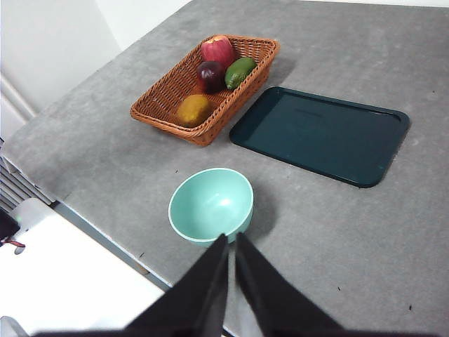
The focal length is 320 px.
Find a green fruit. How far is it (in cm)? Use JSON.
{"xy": [240, 72], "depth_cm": 61.0}
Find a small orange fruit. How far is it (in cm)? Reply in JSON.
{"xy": [193, 109], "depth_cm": 57.9}
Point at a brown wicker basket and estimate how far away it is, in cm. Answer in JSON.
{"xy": [156, 105], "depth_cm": 64.4}
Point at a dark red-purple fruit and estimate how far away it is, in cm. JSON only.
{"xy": [209, 74], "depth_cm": 62.6}
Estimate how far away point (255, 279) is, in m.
0.09
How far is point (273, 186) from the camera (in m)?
0.49
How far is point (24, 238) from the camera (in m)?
0.55
